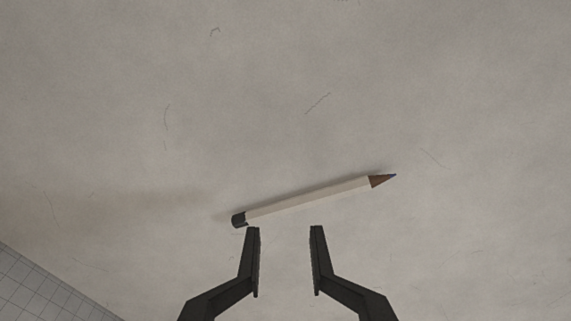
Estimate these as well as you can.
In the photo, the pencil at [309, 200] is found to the right of the gripper.
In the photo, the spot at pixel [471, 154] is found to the right of the gripper.
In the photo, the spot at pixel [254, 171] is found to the left of the gripper.
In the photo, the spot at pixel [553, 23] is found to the right of the gripper.
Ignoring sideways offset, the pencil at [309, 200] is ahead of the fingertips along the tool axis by 3 centimetres.
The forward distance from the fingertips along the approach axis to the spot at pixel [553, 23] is 3 centimetres.
